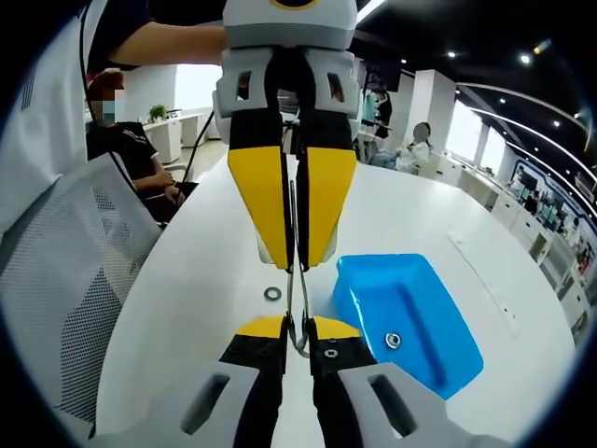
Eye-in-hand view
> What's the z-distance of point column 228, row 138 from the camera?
8.0 cm
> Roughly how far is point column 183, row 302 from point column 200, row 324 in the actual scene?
3.4 cm
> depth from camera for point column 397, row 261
21.3 cm
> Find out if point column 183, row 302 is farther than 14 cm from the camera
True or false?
true
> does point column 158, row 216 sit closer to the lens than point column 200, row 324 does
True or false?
false
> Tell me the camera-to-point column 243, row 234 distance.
28.9 cm
